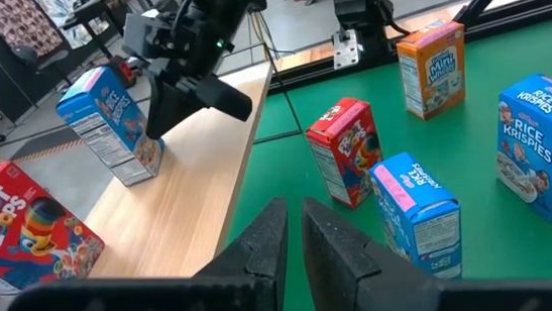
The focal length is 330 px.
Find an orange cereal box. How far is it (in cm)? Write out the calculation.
Location: (433, 47)
Endpoints: (430, 24), (432, 116)
Size in pixels = sqrt((432 - 430)**2 + (116 - 24)**2) = 92 px
Physical size ~ 13.1 cm
Distance from the camera = focal length * physical size / size in pixels = 330 * 13.1 / 92 = 47.0 cm
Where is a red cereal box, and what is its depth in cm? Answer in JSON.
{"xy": [343, 134], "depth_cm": 36.7}
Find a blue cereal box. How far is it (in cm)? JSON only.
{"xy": [98, 109], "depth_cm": 32.6}
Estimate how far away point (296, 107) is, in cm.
66.4
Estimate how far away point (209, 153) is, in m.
0.382
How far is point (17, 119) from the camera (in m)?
4.467
